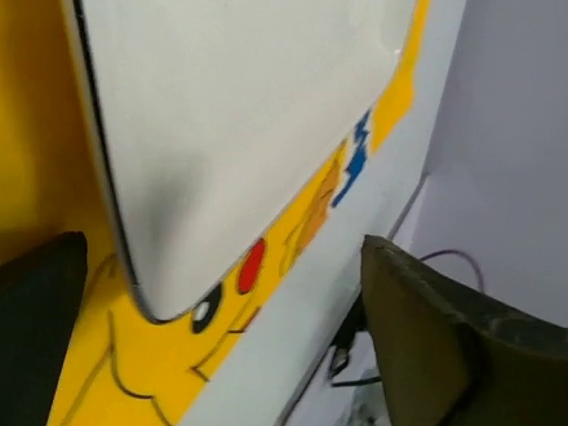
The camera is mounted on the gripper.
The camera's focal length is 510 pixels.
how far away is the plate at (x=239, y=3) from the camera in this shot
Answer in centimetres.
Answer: It's roughly 18.1 cm from the lens.
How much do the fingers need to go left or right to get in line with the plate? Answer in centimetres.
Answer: Close to 0.5 cm to the right.
